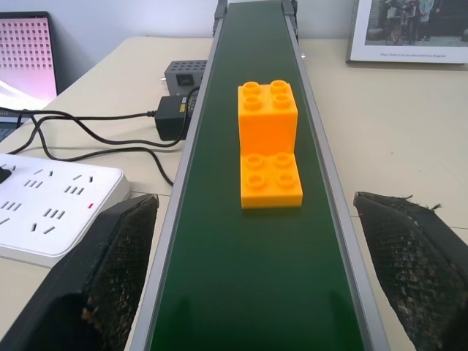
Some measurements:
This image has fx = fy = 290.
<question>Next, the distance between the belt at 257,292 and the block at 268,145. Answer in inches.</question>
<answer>2.9</answer>
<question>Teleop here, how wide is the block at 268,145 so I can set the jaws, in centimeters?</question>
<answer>2.9</answer>
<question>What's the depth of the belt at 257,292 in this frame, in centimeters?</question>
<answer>11.5</answer>
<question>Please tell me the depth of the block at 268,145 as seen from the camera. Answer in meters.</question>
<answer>0.154</answer>
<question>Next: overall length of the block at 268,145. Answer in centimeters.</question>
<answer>6.8</answer>
